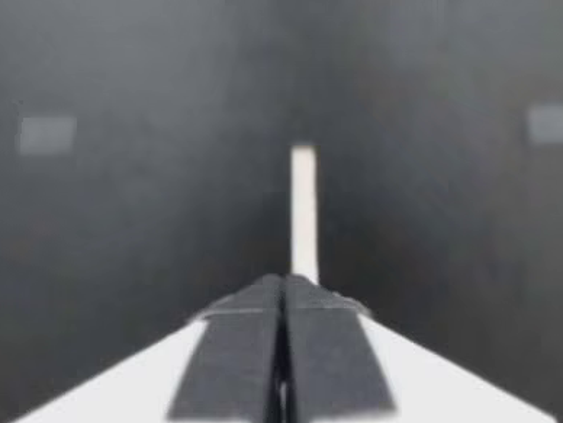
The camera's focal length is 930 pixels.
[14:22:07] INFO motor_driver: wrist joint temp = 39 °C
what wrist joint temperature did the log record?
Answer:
the log recorded 39 °C.
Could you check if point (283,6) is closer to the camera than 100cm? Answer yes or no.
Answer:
Yes.
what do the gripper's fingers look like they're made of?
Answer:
they look like white plastic with dark, rubbery pads.
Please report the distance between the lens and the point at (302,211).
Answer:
Roughly 35.5cm.
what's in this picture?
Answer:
a gripper with dark fingertips and white sides points at a thin pale strip on a dark surface, with a faint light patch off to each side.
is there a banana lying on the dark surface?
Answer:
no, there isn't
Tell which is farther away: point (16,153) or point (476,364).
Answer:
Point (16,153).
